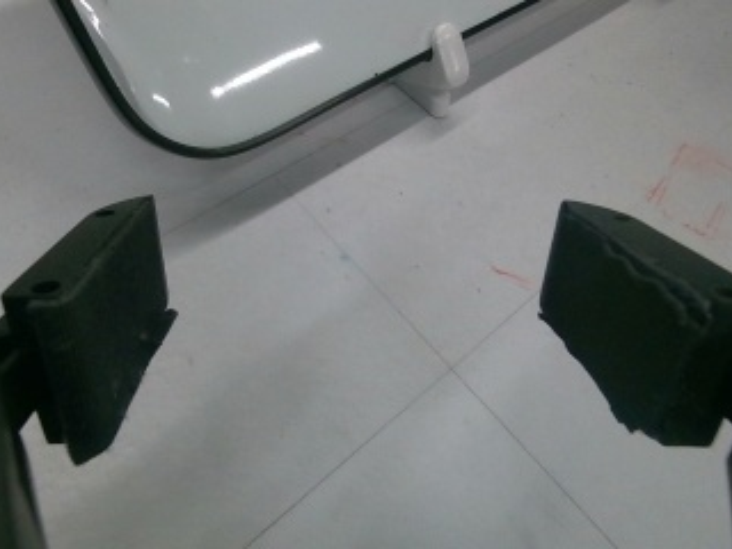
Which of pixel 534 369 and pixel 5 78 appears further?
pixel 5 78

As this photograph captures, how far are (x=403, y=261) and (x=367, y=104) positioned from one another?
77 mm

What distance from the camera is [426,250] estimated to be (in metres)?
0.177

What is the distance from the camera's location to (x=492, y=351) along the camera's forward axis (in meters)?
0.162

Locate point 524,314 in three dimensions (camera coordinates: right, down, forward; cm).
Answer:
(5.3, 1.3, 17.1)

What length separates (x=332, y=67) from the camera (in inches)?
6.46

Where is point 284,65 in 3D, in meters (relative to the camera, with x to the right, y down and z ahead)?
(-0.026, -0.066, 0.154)

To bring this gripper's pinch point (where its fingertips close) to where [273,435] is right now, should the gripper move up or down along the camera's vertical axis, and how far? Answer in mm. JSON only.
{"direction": "down", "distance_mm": 50}

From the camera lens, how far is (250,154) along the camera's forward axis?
186mm

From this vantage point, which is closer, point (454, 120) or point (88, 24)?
point (88, 24)

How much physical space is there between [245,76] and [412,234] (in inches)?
3.02

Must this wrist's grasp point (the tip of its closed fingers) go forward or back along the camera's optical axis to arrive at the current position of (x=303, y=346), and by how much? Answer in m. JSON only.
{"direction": "forward", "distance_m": 0.045}

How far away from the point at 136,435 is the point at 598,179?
0.629ft

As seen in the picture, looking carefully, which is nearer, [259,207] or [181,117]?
[181,117]

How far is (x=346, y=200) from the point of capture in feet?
0.597

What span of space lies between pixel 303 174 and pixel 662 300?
13.4 centimetres

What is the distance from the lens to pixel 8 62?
189mm

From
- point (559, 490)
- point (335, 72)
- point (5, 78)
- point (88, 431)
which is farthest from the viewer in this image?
point (5, 78)

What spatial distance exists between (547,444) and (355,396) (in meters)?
0.058

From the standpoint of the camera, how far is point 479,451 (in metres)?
0.146

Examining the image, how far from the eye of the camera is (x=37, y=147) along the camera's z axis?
0.172 meters

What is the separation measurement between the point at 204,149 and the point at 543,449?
13.4cm

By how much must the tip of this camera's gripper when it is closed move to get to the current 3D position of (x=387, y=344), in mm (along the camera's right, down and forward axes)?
(11, 26, 50)

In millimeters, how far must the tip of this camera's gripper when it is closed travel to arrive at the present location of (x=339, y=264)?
61

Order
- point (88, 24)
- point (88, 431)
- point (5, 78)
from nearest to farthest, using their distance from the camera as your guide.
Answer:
point (88, 431) < point (88, 24) < point (5, 78)

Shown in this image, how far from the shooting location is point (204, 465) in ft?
0.430

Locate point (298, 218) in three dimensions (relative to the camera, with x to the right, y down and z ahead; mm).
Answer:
(-24, -20, 175)
